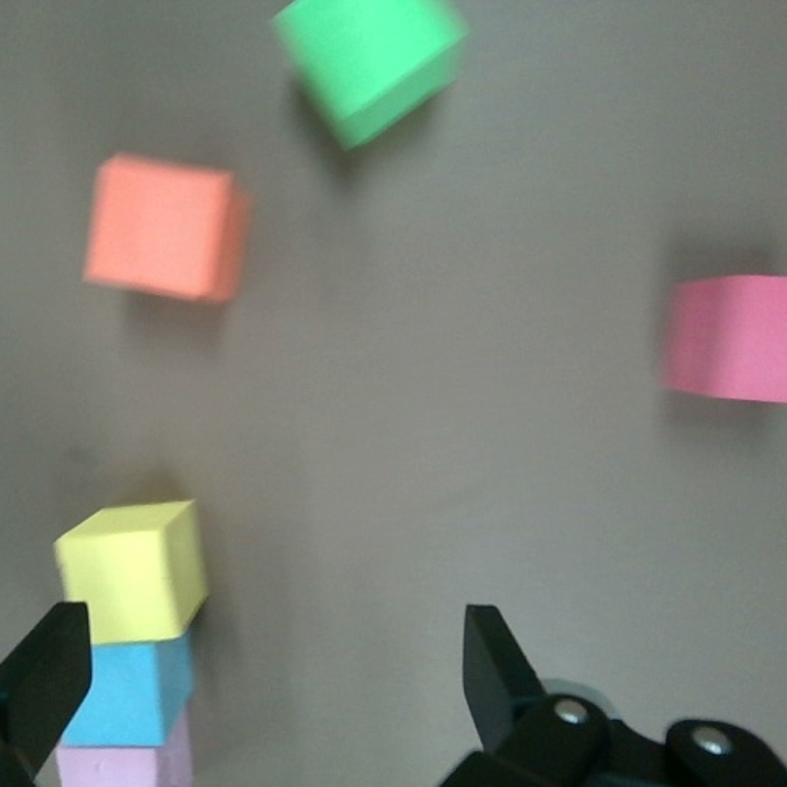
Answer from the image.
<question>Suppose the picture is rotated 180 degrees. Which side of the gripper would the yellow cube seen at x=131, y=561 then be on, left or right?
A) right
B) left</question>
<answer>A)</answer>
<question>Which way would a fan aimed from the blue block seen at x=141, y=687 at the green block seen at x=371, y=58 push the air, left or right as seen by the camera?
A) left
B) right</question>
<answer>B)</answer>
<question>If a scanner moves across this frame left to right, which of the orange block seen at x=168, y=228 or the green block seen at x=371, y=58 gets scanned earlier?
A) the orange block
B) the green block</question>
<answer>A)</answer>
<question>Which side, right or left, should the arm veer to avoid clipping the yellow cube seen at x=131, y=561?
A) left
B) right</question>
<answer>B)</answer>
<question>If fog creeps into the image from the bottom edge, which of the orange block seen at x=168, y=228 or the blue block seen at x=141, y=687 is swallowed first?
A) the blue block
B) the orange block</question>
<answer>A)</answer>
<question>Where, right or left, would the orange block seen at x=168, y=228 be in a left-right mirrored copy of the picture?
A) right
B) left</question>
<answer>A)</answer>
